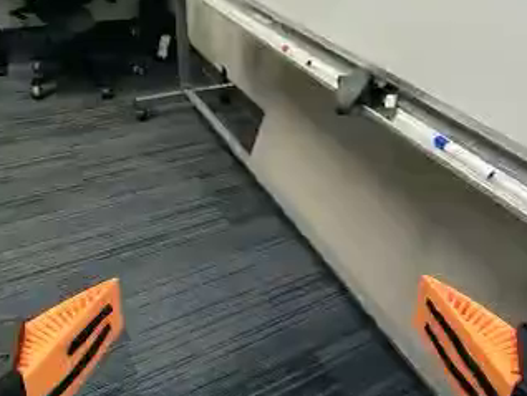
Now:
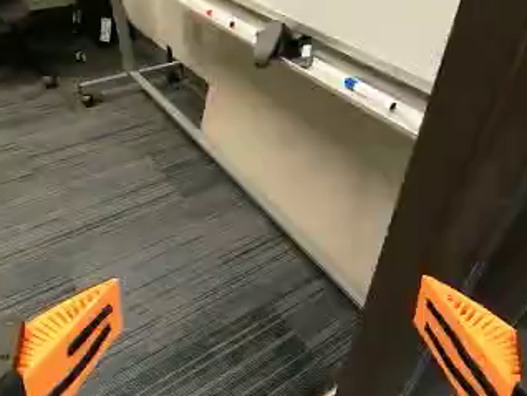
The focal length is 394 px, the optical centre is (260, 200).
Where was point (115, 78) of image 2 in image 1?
[170, 95]
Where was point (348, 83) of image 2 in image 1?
[438, 142]
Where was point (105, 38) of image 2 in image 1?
[162, 55]
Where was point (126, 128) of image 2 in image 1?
[178, 146]
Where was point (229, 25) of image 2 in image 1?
[305, 64]
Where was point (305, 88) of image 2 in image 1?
[381, 136]
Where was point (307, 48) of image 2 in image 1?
[391, 98]
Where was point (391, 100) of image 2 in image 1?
[490, 168]
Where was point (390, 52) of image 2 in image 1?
[491, 116]
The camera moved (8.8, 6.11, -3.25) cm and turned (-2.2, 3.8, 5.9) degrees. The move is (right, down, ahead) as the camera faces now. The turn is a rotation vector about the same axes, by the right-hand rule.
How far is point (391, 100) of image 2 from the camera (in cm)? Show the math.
Same point in image 1: (490, 168)
Lens distortion: small
Without the rotation = (490, 168) rotated by (2.2, -3.8, -5.9) degrees = (452, 133)
Shift in x = 452 - 391 = 61 px
Pixels from centre = 452 - 260 = 192 px
Depth = (focal length * move right - pixels from centre * move ahead) / shift = (394 * 8.8 - 192 * (-3.25)) / 61 = (3467.2 - (-624)) / 61 = 4091.2 / 61 = 67.1 cm
